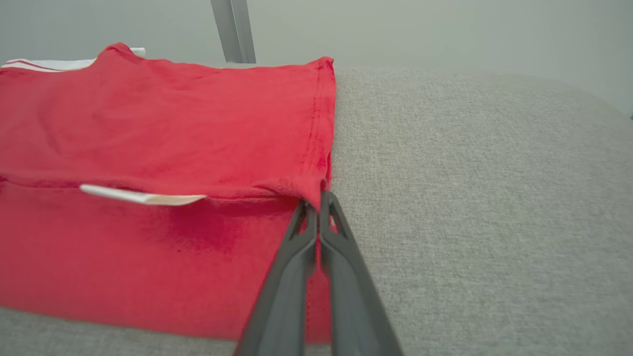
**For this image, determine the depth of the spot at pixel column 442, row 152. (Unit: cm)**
Depth: 19 cm.

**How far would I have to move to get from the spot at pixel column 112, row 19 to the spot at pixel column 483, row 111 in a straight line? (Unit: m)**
About 0.74 m.

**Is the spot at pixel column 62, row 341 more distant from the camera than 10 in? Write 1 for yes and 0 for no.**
0

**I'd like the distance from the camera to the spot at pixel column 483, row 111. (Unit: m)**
It's roughly 0.23 m from the lens.

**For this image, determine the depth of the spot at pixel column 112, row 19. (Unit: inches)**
About 22 in from the camera.

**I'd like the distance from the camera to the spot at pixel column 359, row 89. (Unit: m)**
0.26 m, roughly.

